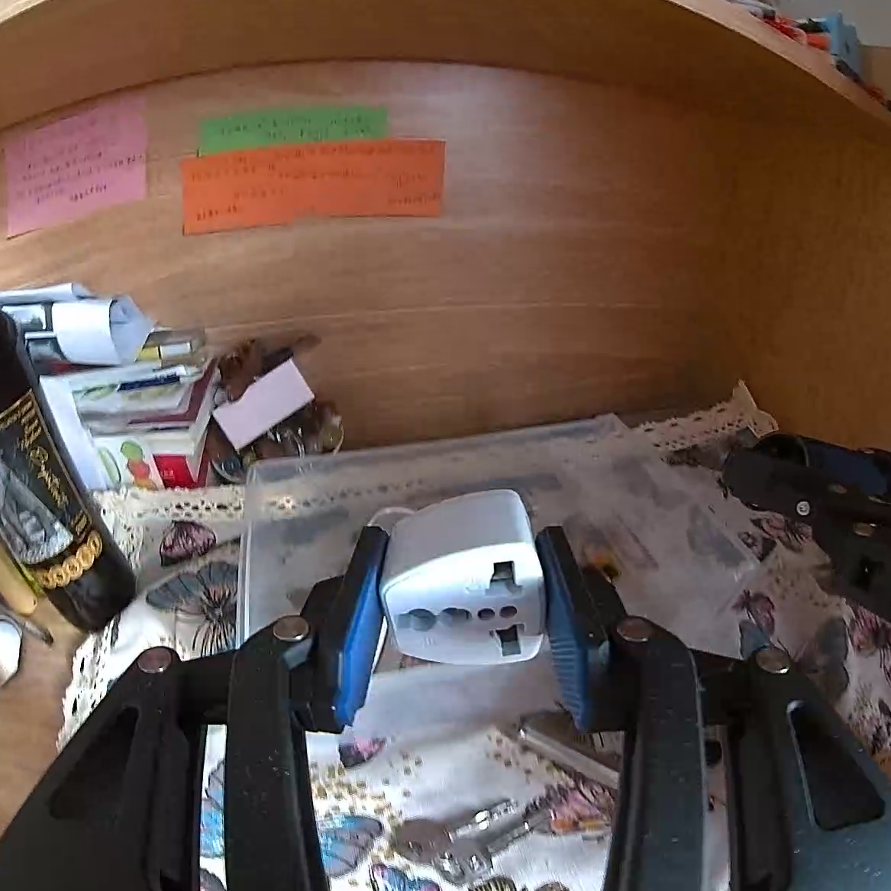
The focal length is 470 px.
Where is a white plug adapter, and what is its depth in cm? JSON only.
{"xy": [462, 585], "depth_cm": 9.8}
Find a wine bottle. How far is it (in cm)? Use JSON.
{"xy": [72, 554], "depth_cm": 19.4}
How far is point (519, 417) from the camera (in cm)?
47.0
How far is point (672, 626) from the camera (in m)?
0.25
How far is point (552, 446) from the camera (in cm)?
40.9
